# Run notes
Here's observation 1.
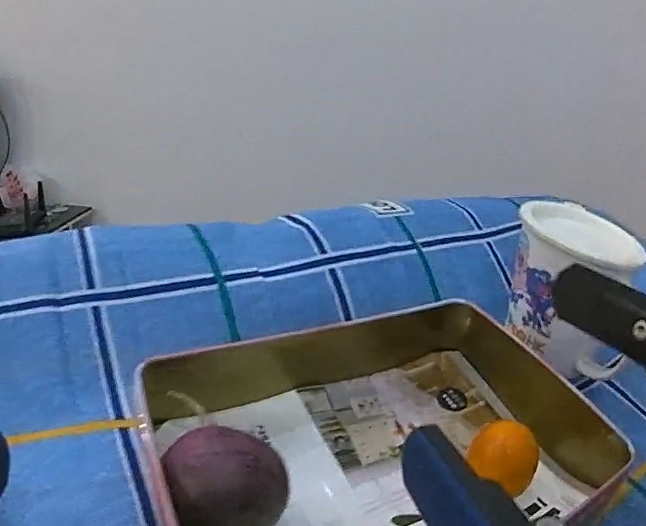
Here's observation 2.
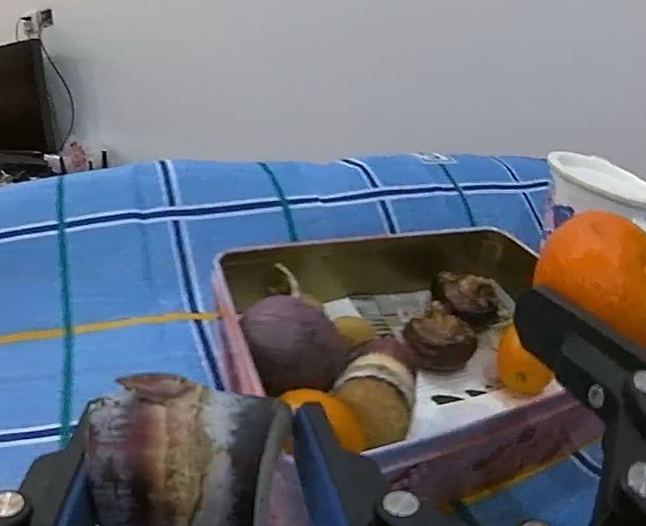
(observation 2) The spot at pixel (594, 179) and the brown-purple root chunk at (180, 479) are 35 cm apart.
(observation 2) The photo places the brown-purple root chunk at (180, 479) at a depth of 8 cm.
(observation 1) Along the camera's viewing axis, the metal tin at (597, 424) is 20 cm out.
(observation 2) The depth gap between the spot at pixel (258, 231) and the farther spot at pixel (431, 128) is 91 cm.
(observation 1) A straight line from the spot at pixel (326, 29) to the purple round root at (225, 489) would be 118 cm long.
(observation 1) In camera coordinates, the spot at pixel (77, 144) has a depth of 135 cm.
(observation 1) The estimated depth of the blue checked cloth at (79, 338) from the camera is 24 cm.
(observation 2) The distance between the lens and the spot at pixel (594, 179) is 32 cm.
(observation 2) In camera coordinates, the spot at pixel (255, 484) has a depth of 9 cm.
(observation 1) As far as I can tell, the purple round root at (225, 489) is 15 cm from the camera.
